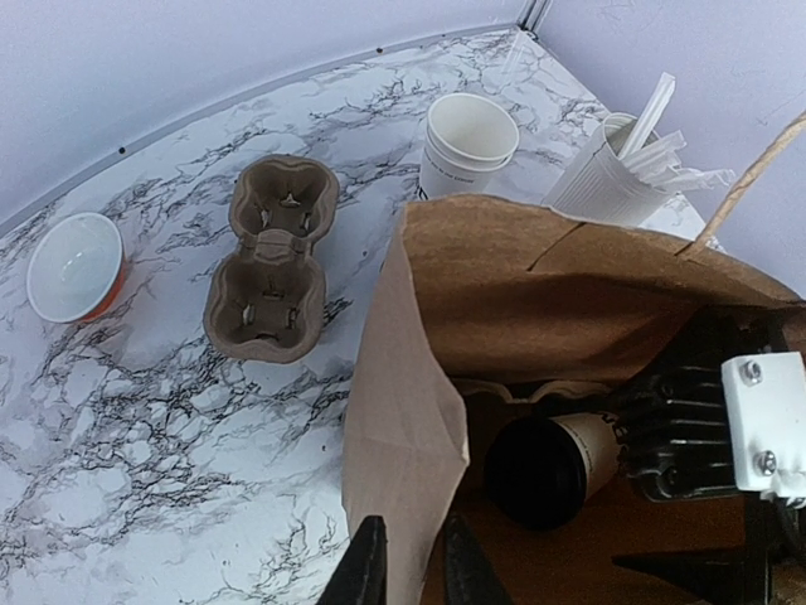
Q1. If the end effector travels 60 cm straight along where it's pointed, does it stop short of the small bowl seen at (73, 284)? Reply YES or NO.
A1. NO

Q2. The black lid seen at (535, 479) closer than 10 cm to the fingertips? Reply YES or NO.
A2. NO

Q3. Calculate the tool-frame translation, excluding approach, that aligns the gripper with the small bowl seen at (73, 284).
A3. 0.352 m to the left / 0.032 m down

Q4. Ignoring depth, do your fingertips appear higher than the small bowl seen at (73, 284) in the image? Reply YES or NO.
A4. NO

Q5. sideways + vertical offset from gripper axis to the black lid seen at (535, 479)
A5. 0.088 m to the right / 0.139 m down

